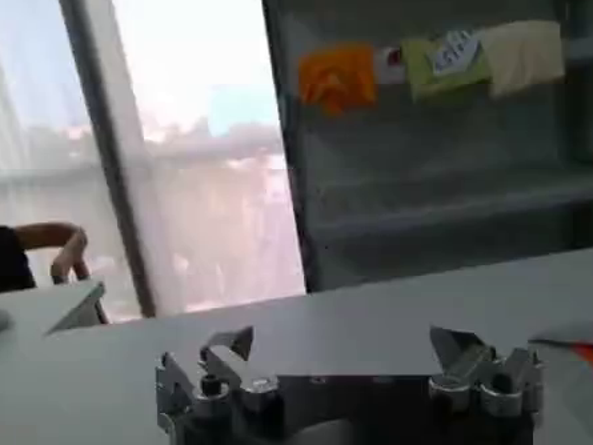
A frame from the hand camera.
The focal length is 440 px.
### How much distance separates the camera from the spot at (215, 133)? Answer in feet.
5.4 feet

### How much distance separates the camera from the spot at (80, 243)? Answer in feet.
4.7 feet

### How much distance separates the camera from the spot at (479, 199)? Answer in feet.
3.8 feet

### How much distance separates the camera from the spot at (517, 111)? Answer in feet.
4.7 feet

